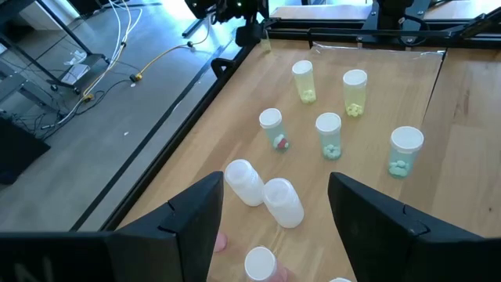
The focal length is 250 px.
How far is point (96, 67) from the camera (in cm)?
313.6
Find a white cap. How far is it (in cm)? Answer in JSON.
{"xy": [408, 137], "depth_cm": 23.3}
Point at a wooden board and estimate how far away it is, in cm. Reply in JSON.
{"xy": [227, 138], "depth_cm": 58.6}
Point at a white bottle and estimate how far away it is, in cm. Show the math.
Pixel: (243, 178)
Endpoints: (235, 191), (257, 174)
Span in the image = √((257 - 235)² + (191 - 174)²) = 28 px
Physical span ≈ 3.1 cm
Depth = focal length × physical span / span in the image = 250 × 3.1 / 28 = 27.7 cm
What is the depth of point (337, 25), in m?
0.700
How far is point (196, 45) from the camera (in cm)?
270.6
